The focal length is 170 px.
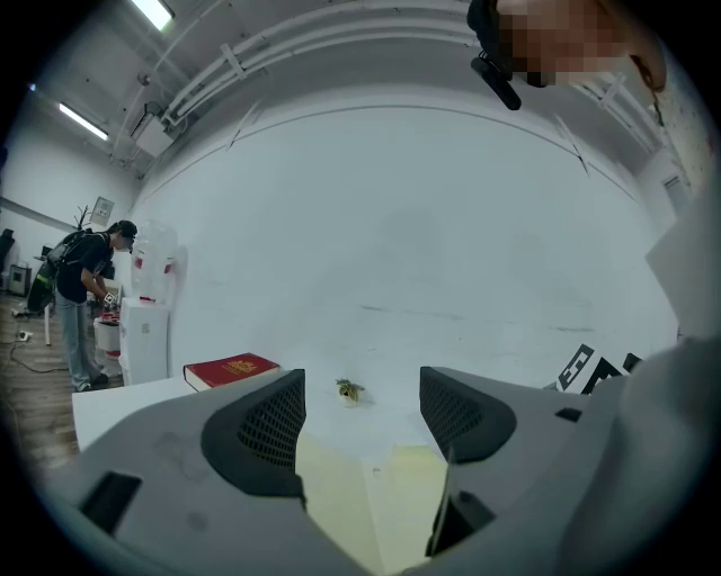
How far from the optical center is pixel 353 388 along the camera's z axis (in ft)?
1.468

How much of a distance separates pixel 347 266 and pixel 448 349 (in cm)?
42.0

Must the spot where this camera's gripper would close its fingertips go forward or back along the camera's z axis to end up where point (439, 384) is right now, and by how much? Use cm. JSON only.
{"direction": "back", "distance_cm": 3.8}

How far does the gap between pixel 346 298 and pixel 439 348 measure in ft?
1.092

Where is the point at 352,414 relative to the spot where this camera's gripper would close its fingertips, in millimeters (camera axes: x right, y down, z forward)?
(-41, 326, 323)

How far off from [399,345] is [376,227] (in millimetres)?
397

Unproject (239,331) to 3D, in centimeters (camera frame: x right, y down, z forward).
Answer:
(-51.1, 18.5, 60.0)

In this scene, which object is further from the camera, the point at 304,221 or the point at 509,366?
the point at 304,221

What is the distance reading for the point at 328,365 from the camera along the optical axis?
52.4 centimetres

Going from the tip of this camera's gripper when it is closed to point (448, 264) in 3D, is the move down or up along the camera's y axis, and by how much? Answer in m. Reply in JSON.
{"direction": "up", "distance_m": 0.124}

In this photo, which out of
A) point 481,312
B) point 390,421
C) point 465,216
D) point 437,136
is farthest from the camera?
point 437,136

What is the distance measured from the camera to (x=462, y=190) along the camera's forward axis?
53.5 cm

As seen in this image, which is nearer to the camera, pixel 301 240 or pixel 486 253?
pixel 486 253

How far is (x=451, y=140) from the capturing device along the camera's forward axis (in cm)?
57.5

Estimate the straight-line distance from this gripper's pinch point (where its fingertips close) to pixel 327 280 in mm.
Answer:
481

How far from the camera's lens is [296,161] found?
689 mm

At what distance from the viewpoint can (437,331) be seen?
0.486 m

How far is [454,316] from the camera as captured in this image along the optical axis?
1.587ft

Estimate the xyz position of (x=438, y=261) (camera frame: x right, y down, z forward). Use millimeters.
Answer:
(243, -81, 515)

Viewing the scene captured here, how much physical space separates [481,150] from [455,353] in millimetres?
863

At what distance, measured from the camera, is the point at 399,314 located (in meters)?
0.513

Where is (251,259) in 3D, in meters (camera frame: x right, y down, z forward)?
(-0.470, -0.117, 0.639)

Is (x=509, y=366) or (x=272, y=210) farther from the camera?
(x=272, y=210)

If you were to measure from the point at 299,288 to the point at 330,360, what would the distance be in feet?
0.889

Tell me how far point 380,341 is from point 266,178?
3.034 ft

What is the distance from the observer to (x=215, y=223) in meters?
0.731

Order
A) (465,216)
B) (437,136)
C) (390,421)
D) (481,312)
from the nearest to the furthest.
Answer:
(390,421)
(481,312)
(465,216)
(437,136)
